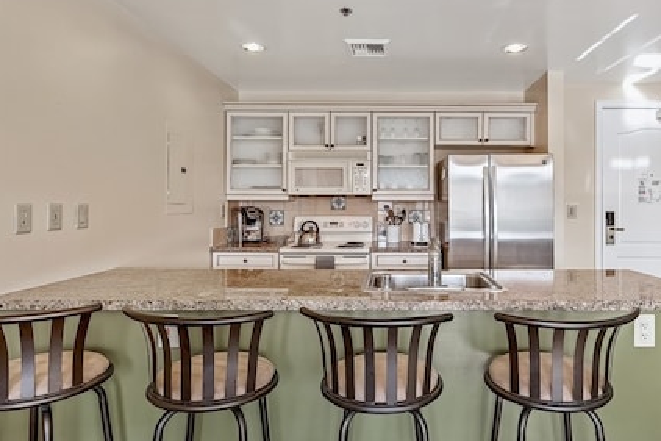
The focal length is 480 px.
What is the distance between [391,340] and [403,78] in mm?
2856

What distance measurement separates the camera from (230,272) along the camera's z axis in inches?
95.0

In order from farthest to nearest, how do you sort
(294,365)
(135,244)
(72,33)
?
1. (135,244)
2. (72,33)
3. (294,365)

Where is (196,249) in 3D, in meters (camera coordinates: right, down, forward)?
(-0.95, 0.20, 3.68)

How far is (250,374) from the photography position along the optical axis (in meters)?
1.57

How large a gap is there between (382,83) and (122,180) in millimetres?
2211

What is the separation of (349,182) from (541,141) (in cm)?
164

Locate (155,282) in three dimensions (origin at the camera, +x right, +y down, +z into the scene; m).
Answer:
(-0.72, 0.25, 2.15)

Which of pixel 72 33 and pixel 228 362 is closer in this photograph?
pixel 228 362

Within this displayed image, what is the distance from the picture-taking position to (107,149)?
8.25ft

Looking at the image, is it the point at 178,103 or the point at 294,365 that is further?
the point at 178,103

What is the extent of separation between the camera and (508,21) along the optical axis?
8.14ft

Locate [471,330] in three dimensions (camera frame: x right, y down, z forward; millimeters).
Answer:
(542, 419, 1807)

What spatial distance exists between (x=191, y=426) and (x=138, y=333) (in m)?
0.43

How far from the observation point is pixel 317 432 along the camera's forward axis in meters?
1.92

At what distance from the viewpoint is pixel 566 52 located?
2976mm

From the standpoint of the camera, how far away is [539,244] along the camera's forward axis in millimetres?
3417

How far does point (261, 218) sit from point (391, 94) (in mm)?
1619

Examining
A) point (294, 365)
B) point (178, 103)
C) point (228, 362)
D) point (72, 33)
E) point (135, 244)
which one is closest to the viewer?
point (228, 362)

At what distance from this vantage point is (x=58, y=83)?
7.13 feet

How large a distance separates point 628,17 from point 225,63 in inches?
105

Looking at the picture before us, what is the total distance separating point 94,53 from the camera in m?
2.40

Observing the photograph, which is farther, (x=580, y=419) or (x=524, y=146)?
(x=524, y=146)
